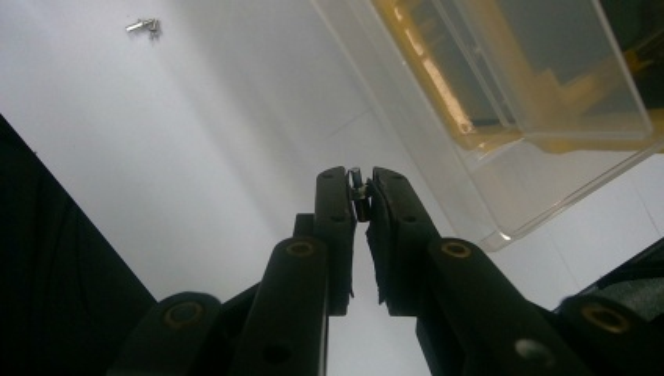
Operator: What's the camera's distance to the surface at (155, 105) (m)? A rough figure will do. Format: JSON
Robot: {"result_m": 0.28}
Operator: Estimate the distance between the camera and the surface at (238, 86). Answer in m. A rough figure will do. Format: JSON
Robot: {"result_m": 0.29}
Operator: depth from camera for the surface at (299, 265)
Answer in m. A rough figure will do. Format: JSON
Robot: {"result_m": 0.07}
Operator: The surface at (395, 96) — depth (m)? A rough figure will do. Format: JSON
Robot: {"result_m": 0.31}
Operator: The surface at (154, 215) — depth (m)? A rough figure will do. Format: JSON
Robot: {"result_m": 0.30}
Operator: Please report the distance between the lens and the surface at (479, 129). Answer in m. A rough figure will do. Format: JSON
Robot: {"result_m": 0.27}
